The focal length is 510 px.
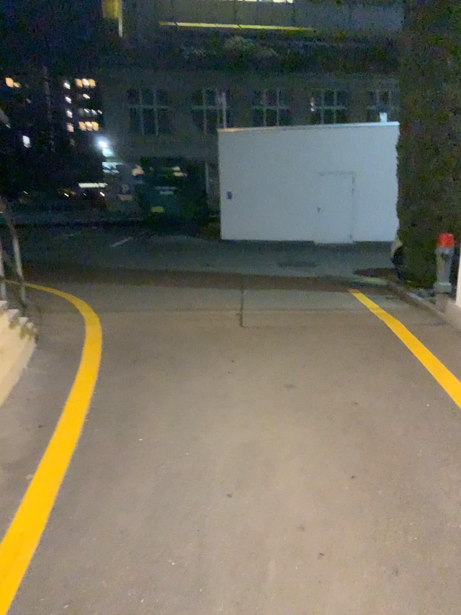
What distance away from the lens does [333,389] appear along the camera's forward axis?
3.66m

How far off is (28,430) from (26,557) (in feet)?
3.88

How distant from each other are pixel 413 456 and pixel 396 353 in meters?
1.77

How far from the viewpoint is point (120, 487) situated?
251cm

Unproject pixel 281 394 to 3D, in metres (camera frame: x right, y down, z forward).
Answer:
(0.36, 0.66, 3.61)

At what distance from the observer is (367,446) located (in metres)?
2.84

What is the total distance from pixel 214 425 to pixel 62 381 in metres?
1.38

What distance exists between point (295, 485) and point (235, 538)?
18.8 inches

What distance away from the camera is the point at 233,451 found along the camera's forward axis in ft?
9.30

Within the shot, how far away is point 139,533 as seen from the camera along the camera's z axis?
2.18 meters

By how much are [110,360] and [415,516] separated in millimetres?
2819

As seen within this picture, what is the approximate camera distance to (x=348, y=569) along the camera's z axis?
6.40 ft

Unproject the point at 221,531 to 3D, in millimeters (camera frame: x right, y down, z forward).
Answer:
(-37, 986, 2182)

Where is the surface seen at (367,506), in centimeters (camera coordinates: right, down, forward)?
(63, 94, 232)

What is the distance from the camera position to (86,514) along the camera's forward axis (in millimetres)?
2307

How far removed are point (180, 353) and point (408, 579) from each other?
291cm

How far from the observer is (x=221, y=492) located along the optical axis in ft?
8.06

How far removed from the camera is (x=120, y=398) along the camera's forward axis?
3.56 metres
